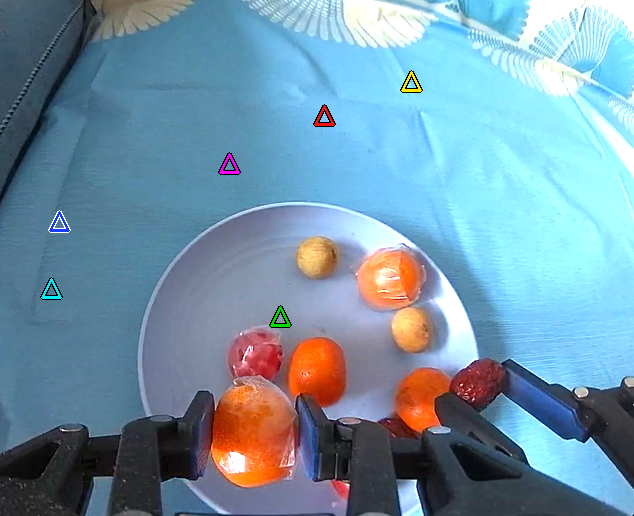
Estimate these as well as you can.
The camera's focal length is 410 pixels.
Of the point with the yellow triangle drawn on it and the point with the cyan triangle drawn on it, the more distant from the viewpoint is the point with the yellow triangle drawn on it.
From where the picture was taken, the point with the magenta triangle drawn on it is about 12 inches away.
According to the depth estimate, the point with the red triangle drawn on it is 14 inches from the camera.
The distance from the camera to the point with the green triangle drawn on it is 9 inches.
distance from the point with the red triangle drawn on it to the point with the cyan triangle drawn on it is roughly 10 inches
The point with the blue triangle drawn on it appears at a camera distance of 10 inches.
